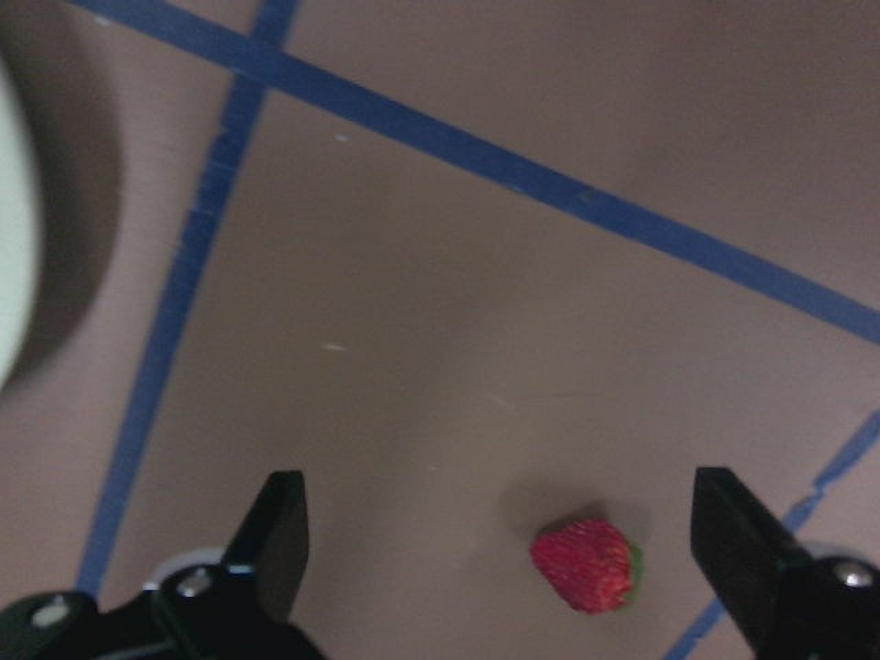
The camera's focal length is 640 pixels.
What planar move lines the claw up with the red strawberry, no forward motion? 34 mm right and 53 mm down.
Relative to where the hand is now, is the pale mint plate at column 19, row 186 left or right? Left.
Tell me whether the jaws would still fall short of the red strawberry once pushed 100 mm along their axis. No.
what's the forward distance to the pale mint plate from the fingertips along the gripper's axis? 19 mm.
